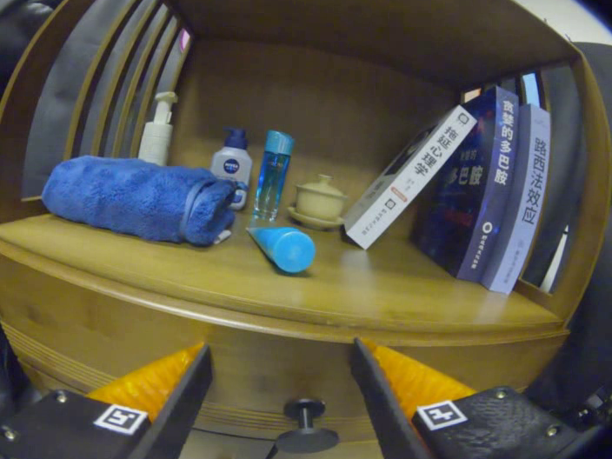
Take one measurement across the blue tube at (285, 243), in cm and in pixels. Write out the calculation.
Actual span ~ 3.1 cm
Edge pixels: (267, 257), (302, 231)
Span in pixels = sqrt((302 - 267)**2 + (257 - 231)**2) = 44 px
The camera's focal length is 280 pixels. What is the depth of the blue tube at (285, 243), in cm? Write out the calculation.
Depth = focal length * actual span / span in pixels = 280 * 3.1 / 44 = 19.7 cm
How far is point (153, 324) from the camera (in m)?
0.141
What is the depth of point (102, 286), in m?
0.141
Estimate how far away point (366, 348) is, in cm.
13.5
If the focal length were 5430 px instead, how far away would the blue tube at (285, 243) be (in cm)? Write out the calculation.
Depth = focal length * actual span / span in pixels = 5430 * 3.1 / 44 = 382.6 cm
